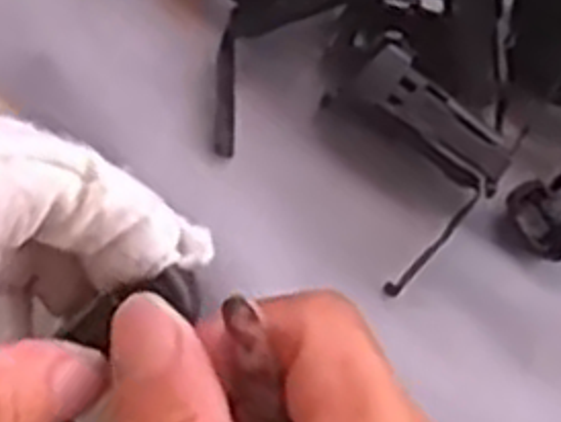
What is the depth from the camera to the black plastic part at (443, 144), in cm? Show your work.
Edge pixels: (512, 149), (383, 286)
True size across the line of sight ≈ 5.1 cm
Apparent size = √((512 - 383)² + (286 - 149)²) = 188 px
Focal length ≈ 1330 px
Distance from the camera = focal length × true size / apparent size = 1330 × 5.1 / 188 = 36.1 cm
